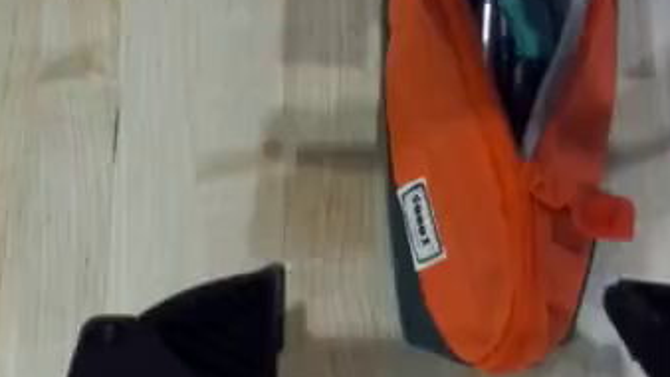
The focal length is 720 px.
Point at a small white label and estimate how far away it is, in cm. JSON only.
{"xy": [413, 195], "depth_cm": 31.6}
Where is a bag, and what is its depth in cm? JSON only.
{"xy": [460, 116], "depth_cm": 27.5}
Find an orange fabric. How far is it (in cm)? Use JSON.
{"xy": [522, 211], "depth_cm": 25.6}
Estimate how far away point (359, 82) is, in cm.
37.8
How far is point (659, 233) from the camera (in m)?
0.343
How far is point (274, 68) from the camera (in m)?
0.385
